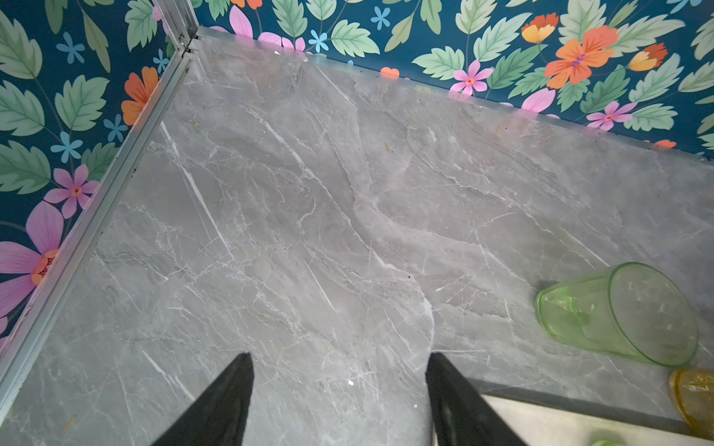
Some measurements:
how far forward must the claw go to be level with the short green tumbler
Tell me briefly. -> 0.098 metres more.
Relative to my fingertips, how far to the side is the short green tumbler? Tell me briefly. -> Just about 0.244 metres to the right.
